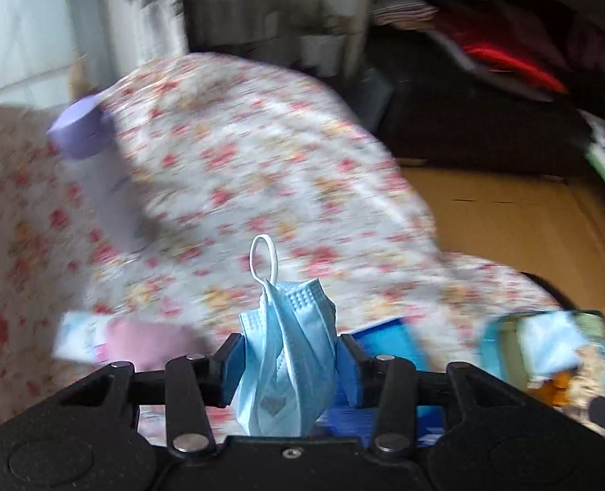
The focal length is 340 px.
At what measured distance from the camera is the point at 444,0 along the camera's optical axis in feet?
4.84

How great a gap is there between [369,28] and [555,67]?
142.2 centimetres

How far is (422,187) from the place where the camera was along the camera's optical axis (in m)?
1.08

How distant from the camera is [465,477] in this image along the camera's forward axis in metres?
0.05

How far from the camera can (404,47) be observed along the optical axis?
98.7cm

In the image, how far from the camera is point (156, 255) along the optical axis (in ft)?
1.22

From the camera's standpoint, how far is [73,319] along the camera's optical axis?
281 mm

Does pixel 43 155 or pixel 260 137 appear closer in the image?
pixel 43 155

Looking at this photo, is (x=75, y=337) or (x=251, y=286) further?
(x=251, y=286)

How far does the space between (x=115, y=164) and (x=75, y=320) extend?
0.522ft

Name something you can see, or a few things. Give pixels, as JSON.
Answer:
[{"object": "crumpled light blue face mask", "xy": [288, 344]}]

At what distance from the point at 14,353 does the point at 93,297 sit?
11.9 centimetres

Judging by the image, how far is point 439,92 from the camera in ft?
2.87

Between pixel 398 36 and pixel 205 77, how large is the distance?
2.701 feet

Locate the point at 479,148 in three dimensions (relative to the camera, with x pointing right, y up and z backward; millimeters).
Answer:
(623, 346, -1060)

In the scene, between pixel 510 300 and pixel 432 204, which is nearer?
pixel 510 300

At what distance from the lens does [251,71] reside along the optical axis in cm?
66.2

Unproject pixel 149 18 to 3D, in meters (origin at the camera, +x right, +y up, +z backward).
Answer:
(-0.391, 0.601, -0.686)
